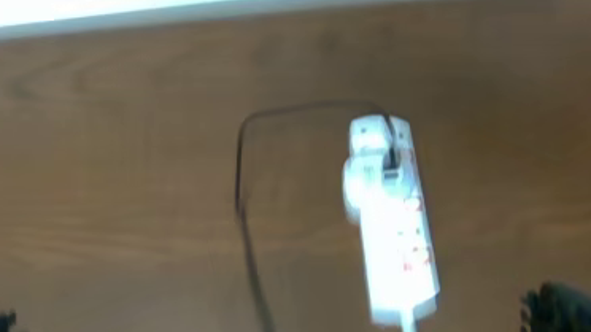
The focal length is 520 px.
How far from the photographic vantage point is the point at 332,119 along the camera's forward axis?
24.69 inches

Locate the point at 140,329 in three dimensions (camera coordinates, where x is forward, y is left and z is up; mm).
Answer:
(545, 167, -176)

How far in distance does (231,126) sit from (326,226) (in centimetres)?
17.1

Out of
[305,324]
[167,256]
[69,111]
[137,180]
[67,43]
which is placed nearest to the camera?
[305,324]

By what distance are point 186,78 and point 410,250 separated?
35.0 centimetres

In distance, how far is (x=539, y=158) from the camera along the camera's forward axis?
1.964ft

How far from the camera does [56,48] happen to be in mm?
697

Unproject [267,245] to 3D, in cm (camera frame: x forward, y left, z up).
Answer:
(57.2, 3.2, -8.8)

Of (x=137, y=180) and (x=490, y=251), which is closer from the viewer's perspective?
(x=490, y=251)

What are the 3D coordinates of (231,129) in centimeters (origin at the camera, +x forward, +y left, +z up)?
(63.0, 8.0, 4.5)

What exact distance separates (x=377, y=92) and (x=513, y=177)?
18.0 cm

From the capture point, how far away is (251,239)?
576 mm

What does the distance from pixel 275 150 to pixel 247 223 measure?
9.5cm

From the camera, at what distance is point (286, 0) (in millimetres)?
700

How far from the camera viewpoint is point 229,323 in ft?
1.779

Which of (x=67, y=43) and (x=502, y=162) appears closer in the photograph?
(x=502, y=162)

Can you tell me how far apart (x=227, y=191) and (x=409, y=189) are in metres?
0.205

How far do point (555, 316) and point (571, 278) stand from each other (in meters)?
0.518

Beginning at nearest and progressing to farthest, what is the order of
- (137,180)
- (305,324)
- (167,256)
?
(305,324) → (167,256) → (137,180)

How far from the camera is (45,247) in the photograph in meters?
0.587

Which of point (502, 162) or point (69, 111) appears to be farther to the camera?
point (69, 111)

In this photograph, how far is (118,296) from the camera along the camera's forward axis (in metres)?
0.560

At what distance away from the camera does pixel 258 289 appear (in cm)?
55.3
